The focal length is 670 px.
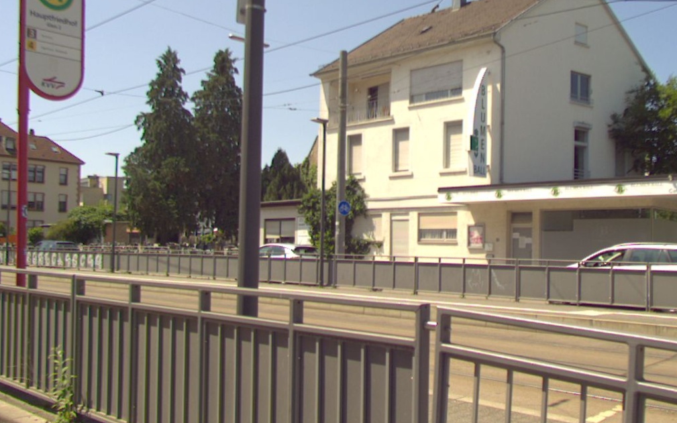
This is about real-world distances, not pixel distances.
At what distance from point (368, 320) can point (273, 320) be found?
6.23 ft

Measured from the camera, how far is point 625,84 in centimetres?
3269

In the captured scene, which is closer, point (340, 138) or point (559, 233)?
point (559, 233)

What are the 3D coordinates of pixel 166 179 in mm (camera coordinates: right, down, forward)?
(-12540, -2216, 49864)

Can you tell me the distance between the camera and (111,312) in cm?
1485

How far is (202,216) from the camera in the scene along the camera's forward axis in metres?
53.0

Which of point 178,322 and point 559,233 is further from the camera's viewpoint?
point 559,233

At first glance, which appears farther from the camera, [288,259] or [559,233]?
[559,233]

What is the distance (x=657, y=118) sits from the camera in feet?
99.9

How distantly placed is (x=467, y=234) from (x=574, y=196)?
6215mm

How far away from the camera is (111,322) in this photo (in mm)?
13016

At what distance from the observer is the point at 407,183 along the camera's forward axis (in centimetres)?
3094

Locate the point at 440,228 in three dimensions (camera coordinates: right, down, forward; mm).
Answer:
(4529, 725, 29516)

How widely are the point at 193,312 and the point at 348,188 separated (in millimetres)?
19020

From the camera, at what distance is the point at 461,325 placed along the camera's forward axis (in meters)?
12.2

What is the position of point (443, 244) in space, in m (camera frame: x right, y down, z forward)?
(4.66, 1.42, 29.21)

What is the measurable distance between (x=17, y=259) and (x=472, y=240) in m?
24.1

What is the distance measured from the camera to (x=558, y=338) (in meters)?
10.8

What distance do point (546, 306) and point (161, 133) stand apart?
136 feet

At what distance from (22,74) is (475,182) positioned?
24.1 m

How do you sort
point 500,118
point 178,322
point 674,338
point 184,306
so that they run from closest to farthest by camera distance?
point 674,338 → point 178,322 → point 184,306 → point 500,118

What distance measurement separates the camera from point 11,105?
5.58 m

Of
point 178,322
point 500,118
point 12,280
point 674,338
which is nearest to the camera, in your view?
point 12,280
